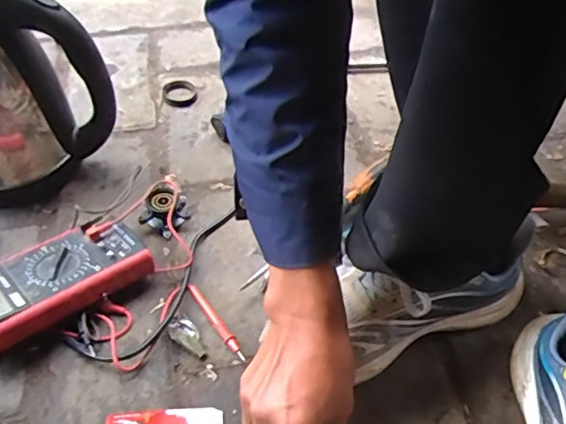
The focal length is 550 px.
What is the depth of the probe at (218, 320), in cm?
53.3
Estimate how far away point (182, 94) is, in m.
0.731
